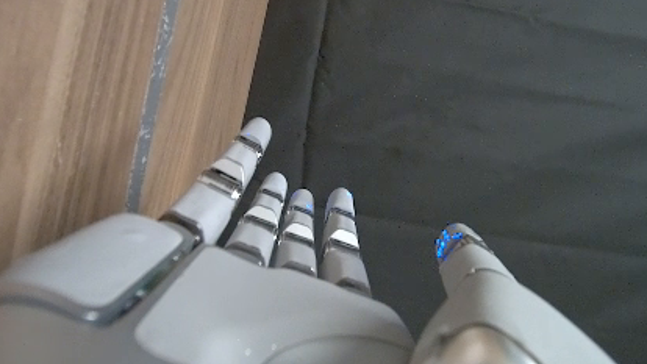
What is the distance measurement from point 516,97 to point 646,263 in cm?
30.5

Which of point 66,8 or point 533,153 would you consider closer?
point 66,8

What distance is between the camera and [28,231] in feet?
0.481

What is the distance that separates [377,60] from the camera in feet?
1.597

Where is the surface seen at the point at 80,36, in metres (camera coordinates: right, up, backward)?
(-0.107, 0.059, -0.153)

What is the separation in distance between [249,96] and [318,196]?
0.530 feet

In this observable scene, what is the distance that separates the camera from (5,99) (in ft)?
0.407

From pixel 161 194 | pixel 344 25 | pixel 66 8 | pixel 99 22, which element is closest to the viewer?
pixel 66 8

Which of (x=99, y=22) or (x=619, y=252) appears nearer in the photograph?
(x=99, y=22)

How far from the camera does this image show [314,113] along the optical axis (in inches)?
19.28

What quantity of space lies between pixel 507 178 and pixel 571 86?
148 mm

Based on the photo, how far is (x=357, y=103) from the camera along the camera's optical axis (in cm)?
49.1

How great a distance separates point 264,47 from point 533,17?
37.5cm

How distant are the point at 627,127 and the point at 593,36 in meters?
0.130

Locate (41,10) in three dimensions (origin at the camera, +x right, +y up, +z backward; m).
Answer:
(-0.106, 0.059, -0.131)

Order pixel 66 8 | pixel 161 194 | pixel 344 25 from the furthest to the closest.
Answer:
pixel 344 25 > pixel 161 194 > pixel 66 8

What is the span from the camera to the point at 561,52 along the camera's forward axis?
493mm

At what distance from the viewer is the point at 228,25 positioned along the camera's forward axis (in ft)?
1.139

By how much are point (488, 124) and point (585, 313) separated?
0.305 metres

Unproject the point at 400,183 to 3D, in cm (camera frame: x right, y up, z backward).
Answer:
(11.2, -0.3, -50.2)

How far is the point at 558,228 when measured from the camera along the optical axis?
0.512 metres

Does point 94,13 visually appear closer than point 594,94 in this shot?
Yes

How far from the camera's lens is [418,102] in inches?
19.43
